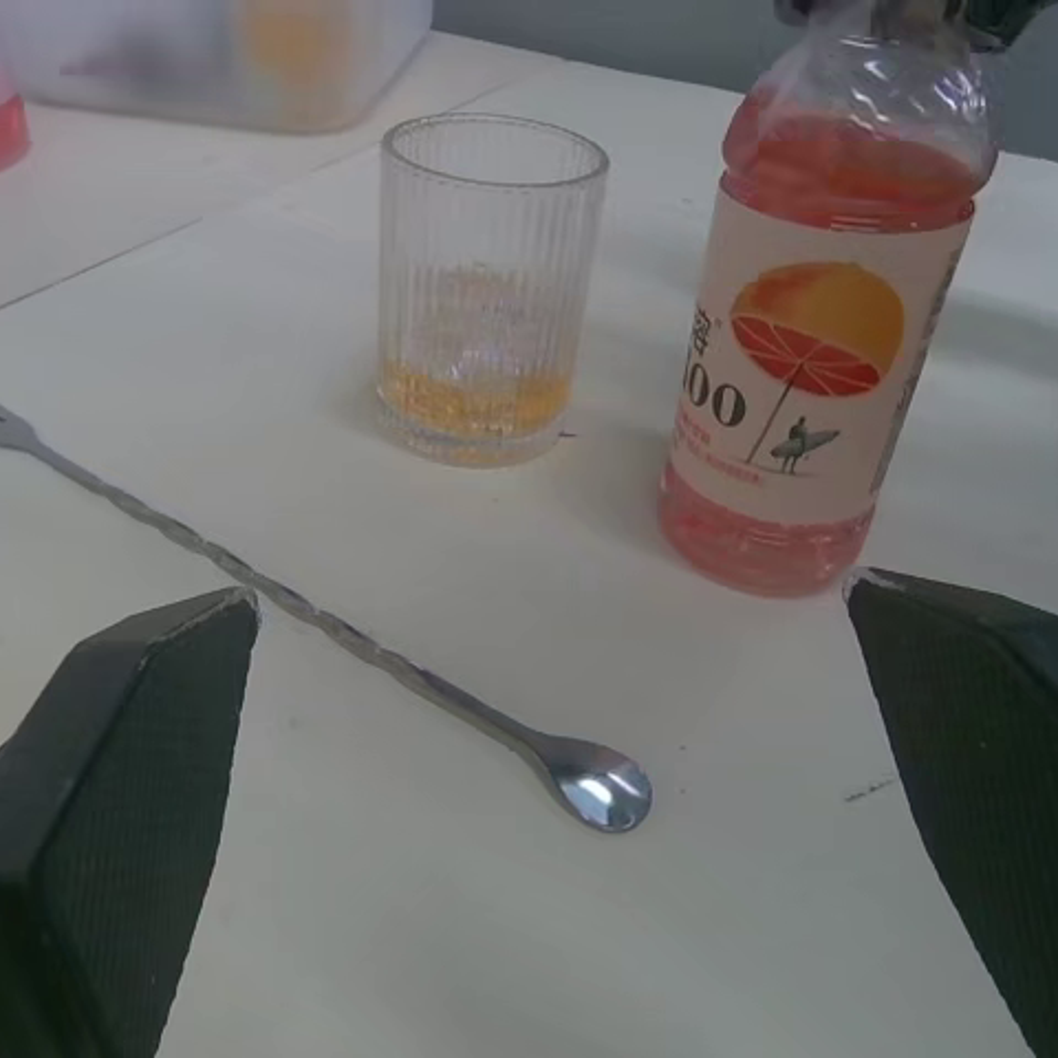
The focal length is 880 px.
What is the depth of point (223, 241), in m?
0.41
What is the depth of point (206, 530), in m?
0.26
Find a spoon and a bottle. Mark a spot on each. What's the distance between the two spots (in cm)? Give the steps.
Spoon: at (596, 783), depth: about 19.8 cm
Bottle: at (860, 144), depth: about 18.2 cm
Gap across the image: about 14.9 cm
Depth gap = 19.8 - 18.2 = 1.6 cm
Distance = sqrt(gap across the image^2 + depth gap^2) = sqrt(14.9^2 + 1.6^2) = 15.0 cm
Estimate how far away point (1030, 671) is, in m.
0.07
